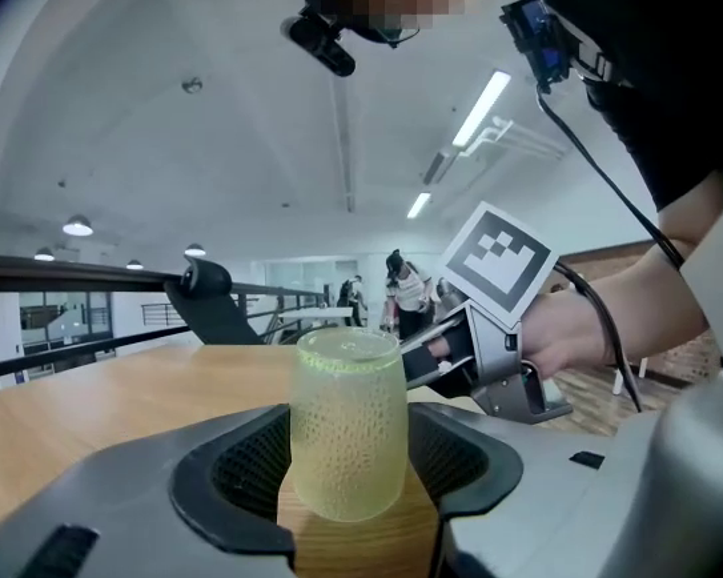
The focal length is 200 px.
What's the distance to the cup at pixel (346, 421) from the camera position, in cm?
Roughly 8.8 cm.
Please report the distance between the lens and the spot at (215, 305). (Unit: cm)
Roughly 74.1 cm.
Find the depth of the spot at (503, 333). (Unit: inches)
Roughly 4.7 in.
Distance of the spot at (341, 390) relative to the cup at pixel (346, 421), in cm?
Roughly 1.7 cm.
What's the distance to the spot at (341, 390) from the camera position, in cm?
Roughly 9.0 cm.
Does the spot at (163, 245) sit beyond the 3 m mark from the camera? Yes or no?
Yes.
